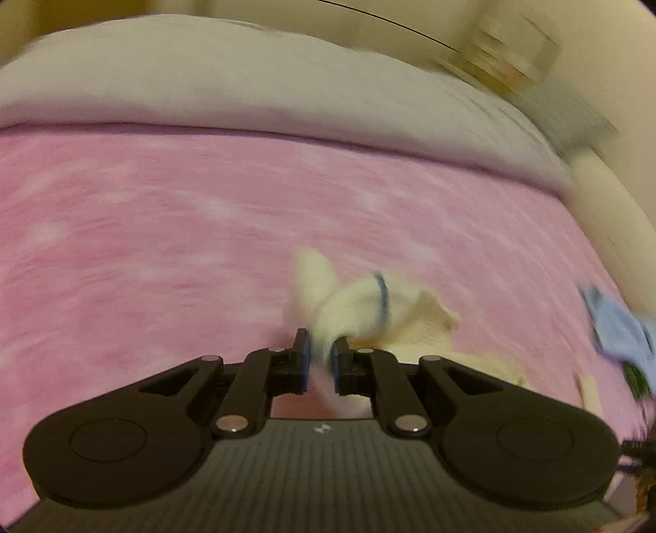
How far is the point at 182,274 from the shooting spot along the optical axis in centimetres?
35.2

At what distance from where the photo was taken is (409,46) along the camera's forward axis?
1451mm

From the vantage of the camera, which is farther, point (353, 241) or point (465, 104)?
point (465, 104)

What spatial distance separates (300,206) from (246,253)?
130mm

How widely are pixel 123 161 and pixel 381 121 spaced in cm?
52.0

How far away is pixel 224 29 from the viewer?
581 millimetres

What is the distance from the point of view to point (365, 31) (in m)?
1.362

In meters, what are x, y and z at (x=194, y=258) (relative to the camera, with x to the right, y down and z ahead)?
(-0.168, -0.006, 0.370)

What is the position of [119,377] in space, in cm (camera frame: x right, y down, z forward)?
(-21.6, 12.1, 25.3)

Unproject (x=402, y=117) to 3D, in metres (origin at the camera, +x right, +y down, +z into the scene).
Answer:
(0.177, -0.330, 0.624)

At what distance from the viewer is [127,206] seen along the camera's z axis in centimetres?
38.1

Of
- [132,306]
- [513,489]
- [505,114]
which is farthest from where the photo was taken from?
[505,114]

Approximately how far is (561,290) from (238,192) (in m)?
0.767

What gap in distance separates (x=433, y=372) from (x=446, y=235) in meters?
0.521

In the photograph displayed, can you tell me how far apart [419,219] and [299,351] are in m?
0.500

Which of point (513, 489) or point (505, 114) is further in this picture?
point (505, 114)

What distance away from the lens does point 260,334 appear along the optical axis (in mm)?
339

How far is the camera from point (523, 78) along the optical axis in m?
1.125

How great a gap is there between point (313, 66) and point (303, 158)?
0.250m

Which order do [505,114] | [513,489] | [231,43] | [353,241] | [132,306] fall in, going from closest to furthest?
1. [513,489]
2. [132,306]
3. [353,241]
4. [231,43]
5. [505,114]

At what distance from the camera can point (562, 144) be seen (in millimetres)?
855

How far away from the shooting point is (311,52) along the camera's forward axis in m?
0.628
